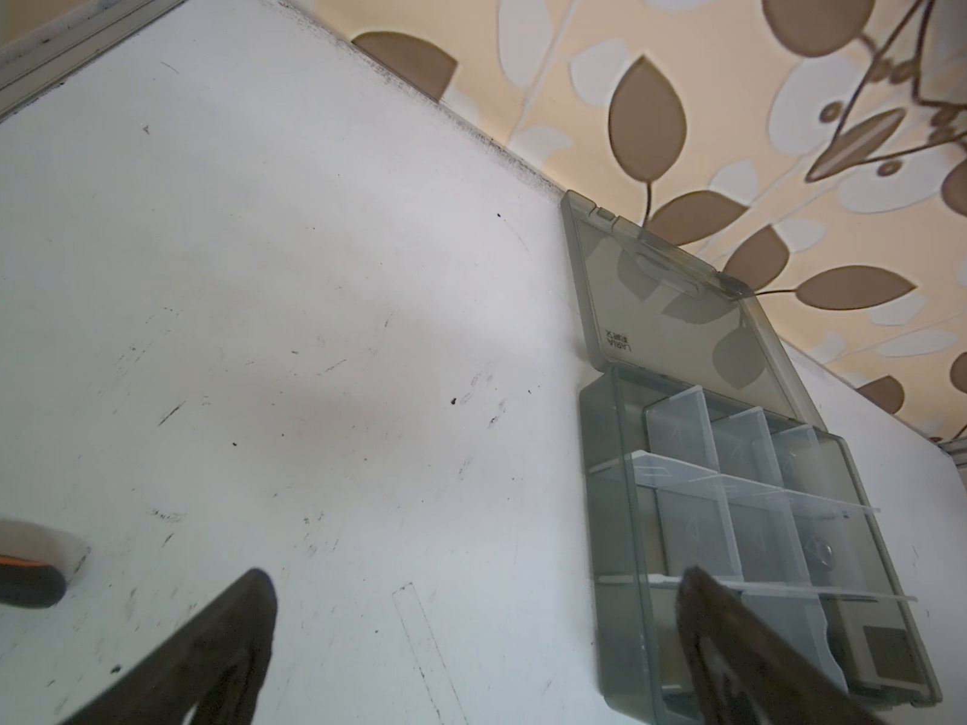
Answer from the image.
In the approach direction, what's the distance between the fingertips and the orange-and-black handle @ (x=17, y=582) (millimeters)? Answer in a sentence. The remaining forward travel before the fingers are even with the orange-and-black handle @ (x=17, y=582) is 34 mm.
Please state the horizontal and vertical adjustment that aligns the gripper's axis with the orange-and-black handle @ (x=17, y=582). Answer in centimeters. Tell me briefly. Move 17 cm to the left and 4 cm down.
